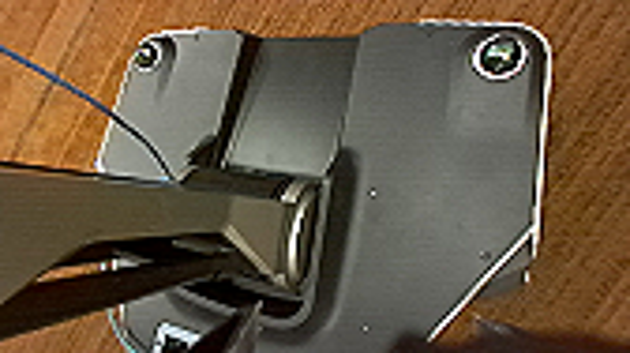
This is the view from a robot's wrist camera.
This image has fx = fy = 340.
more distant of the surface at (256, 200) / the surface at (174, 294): the surface at (174, 294)
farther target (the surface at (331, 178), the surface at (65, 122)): the surface at (65, 122)
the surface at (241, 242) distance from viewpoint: 11.9 inches
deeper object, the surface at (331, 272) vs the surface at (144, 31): the surface at (144, 31)
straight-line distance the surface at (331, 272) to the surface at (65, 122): 40.1 inches
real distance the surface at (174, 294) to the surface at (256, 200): 10.9 inches
